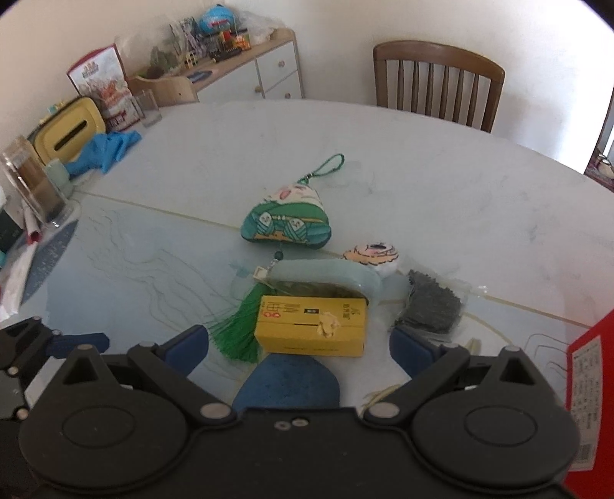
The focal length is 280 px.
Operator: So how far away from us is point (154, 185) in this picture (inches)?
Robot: 14.2 inches
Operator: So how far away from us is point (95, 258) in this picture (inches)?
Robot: 11.5 inches
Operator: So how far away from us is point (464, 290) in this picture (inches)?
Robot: 8.1 inches
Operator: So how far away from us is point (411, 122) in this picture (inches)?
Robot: 14.5 inches
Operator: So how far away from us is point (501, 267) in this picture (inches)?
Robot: 8.4 inches
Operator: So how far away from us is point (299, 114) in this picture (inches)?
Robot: 16.5 inches
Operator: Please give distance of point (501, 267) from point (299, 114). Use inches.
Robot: 14.5 inches
